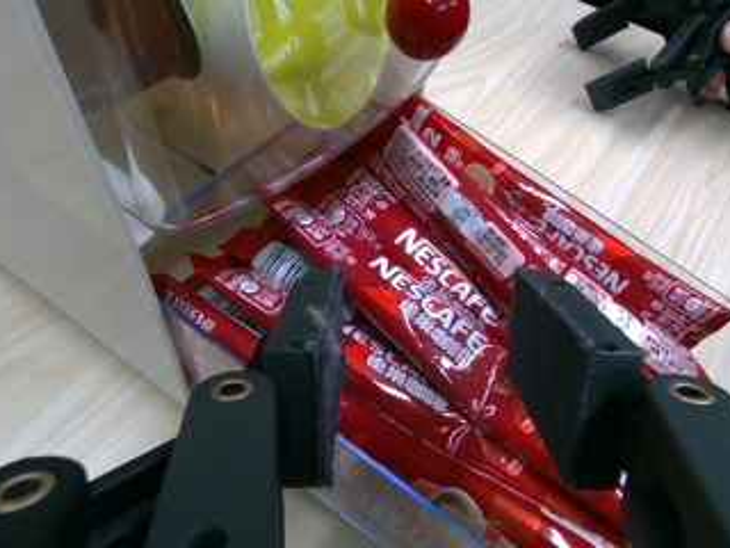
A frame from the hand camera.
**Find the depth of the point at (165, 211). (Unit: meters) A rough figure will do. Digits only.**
0.10

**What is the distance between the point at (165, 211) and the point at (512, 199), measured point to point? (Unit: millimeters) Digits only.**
119

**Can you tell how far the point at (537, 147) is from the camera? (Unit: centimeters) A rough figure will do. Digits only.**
32

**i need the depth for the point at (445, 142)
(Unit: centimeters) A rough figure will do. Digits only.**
18

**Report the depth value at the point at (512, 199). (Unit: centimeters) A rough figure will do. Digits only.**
18

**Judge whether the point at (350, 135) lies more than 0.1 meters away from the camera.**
yes

